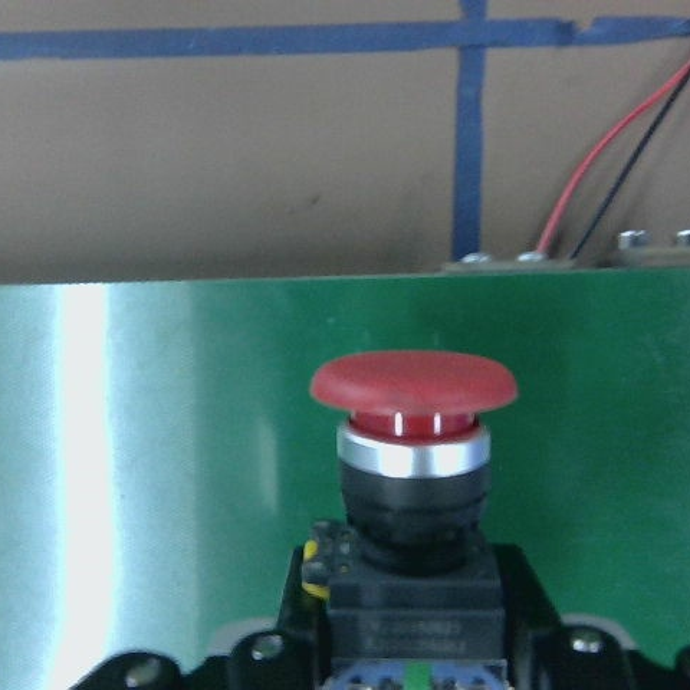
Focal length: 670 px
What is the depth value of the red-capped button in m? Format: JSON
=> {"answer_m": 0.133}
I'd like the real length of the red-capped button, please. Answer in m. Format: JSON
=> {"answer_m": 0.044}
